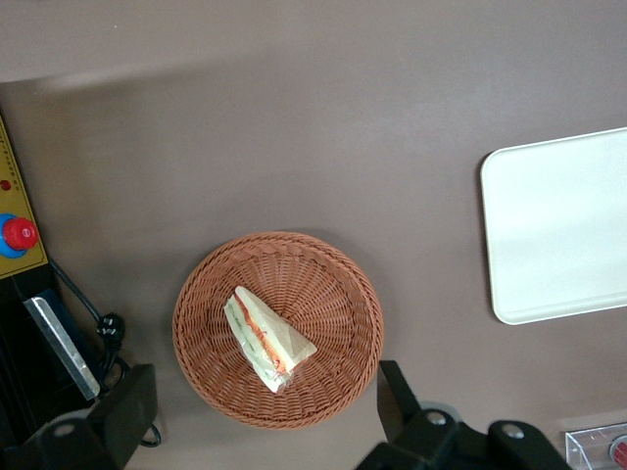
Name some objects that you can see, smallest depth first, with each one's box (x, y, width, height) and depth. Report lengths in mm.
- wrapped sandwich: [224, 286, 92, 107], 477 mm
- yellow emergency stop box: [0, 117, 47, 162], 501 mm
- white tray: [481, 127, 146, 197], 553 mm
- brown wicker basket: [173, 232, 210, 197], 560 mm
- clear plastic box: [565, 423, 62, 47], 624 mm

